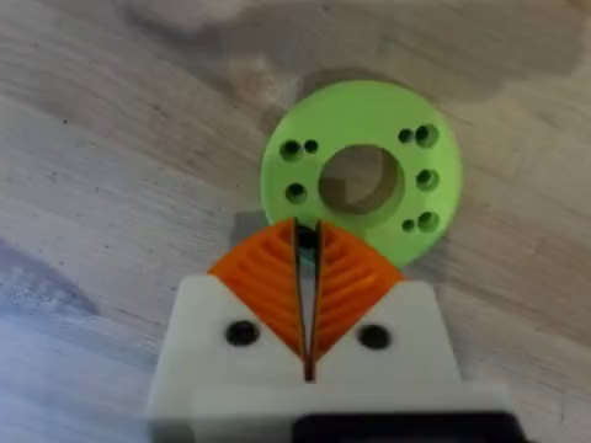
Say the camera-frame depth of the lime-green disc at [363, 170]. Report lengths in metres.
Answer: Approx. 0.212 m
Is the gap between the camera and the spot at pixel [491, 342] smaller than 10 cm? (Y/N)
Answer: N
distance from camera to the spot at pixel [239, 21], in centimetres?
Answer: Approx. 19.4 cm
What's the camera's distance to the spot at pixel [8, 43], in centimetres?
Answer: Approx. 19.6 cm
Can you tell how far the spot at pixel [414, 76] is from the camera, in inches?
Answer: Approx. 7.9 in
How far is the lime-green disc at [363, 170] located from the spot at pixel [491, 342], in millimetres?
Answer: Approx. 123 mm
